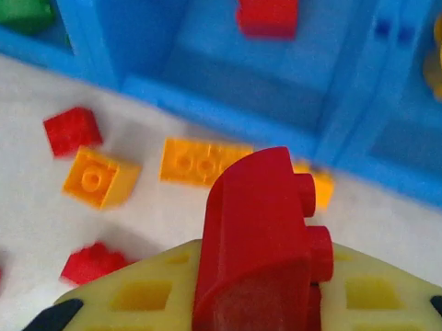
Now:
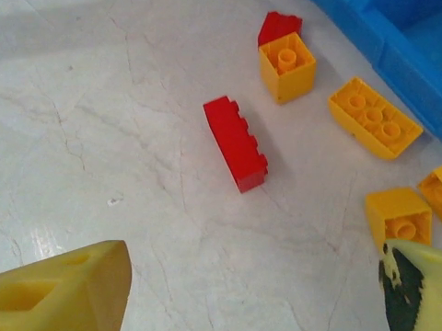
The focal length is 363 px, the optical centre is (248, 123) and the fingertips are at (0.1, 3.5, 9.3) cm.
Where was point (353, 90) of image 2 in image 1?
[174, 149]
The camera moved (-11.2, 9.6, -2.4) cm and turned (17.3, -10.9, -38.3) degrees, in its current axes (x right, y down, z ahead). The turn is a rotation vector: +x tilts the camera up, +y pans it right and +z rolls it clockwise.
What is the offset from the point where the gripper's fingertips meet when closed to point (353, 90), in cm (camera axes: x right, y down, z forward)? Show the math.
In image 1: (174, 149)
Lens distortion: small
With the camera's turn undone = (174, 149) rotated by (-17.3, 10.9, 38.3) degrees = (201, 223)
Shift in x = 201 - 353 = -152 px
Pixels from centre = 201 - 248 = -47 px
Depth = (focal length * move right - pixels from centre * move ahead) / shift = (363 * (-11.2) - (-47) * (-2.4)) / (-152) = (-4065.6 - 112.8) / (-152) = -4178.4 / (-152) = 27.5 cm
Right of the camera = (x - centre x) * depth / focal length = (353 - 248) * 27.5 / 363 = 8.0 cm
Down from the camera = (y - centre y) * depth / focal length = (90 - 123) * 27.5 / 363 = -2.5 cm
From the fingertips = (right, down, depth) - fingertips = (8.0, -2.5, 27.5) - (0.1, 3.5, 9.3) = (7.9, -6.0, 18.2) cm
If I closed now, would that point be between the fingertips? no
